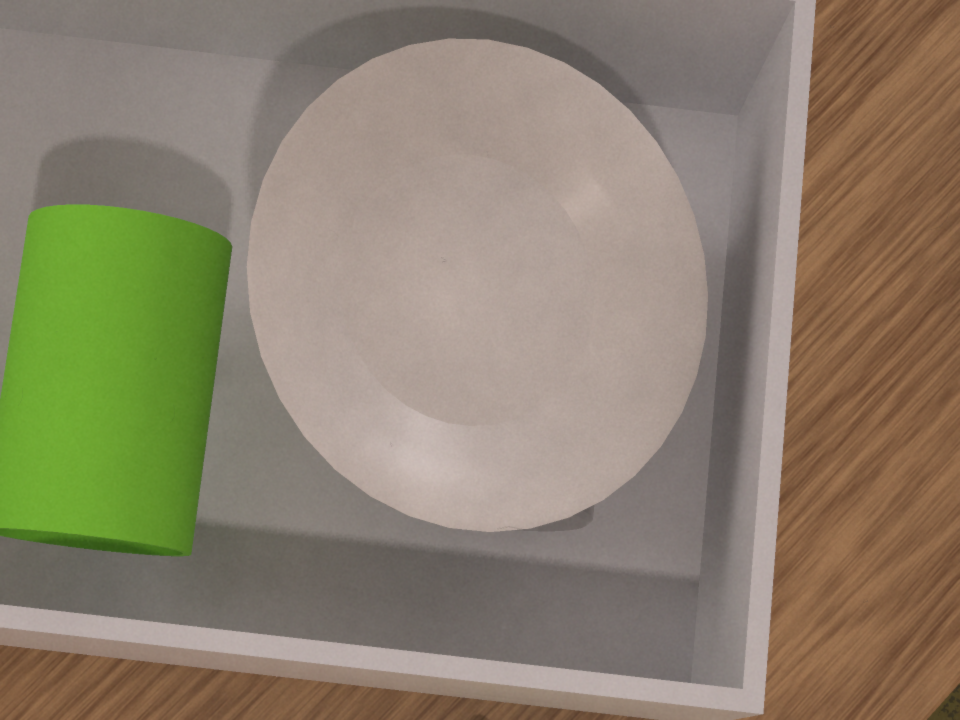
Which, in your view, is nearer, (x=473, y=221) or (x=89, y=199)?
(x=473, y=221)

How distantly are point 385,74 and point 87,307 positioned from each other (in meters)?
0.13

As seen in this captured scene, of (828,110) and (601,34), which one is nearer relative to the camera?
(601,34)

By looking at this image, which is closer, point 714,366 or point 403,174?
point 403,174

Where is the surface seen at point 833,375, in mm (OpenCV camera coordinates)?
(145, 6, 754)

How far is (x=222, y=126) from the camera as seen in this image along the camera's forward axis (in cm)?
76.4

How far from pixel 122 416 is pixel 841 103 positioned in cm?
34.1

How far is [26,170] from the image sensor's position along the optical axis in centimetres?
75.7

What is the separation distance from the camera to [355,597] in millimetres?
723

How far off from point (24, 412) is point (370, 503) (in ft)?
0.51

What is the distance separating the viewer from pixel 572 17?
69.6cm

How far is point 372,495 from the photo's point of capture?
606 millimetres

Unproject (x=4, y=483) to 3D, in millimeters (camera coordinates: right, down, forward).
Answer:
(-163, 42, 629)

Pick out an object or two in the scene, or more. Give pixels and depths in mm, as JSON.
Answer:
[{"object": "plate", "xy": [477, 285], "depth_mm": 648}]

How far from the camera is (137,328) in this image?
2.076 ft

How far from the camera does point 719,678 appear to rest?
2.146 feet

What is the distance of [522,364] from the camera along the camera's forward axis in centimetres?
65.1

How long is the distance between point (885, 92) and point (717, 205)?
0.297ft
